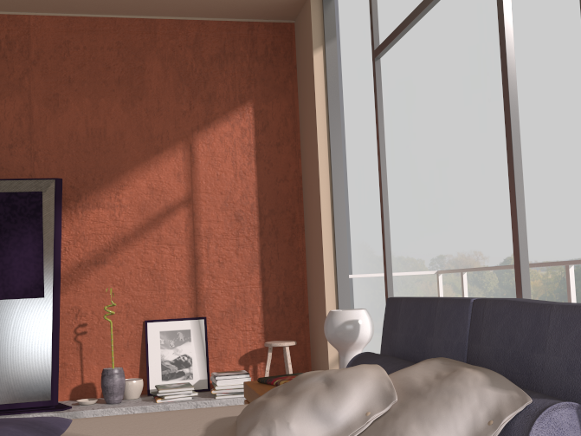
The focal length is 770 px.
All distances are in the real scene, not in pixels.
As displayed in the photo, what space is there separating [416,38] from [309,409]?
880 inches

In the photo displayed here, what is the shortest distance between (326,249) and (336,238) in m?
0.10

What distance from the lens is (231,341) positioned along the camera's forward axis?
590 centimetres

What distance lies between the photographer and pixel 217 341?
588cm

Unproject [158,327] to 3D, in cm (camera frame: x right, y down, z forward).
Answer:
(-99, 82, 579)

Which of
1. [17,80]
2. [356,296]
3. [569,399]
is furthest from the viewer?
[356,296]

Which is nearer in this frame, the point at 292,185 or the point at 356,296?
the point at 292,185

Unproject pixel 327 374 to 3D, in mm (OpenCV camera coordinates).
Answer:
(105, 439, 2141)

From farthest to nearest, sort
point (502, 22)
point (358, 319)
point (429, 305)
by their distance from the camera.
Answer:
point (358, 319)
point (502, 22)
point (429, 305)

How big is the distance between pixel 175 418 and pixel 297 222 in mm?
3424

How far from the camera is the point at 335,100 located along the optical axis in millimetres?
5614

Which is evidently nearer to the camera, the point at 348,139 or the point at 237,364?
the point at 237,364

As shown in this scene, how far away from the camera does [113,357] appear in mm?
5722

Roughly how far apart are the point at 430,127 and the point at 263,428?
21.5 metres

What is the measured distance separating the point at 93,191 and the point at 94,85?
812 millimetres

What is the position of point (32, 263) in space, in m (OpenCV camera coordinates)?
(-1.75, 0.31, 5.27)

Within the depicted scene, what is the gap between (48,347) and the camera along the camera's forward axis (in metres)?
5.20

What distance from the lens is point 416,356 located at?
272 centimetres

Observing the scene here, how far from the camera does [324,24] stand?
5.65m

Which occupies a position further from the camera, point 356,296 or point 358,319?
point 356,296

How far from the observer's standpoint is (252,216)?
6.03m

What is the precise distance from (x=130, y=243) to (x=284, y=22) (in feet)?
7.06

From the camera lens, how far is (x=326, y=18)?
5.66m
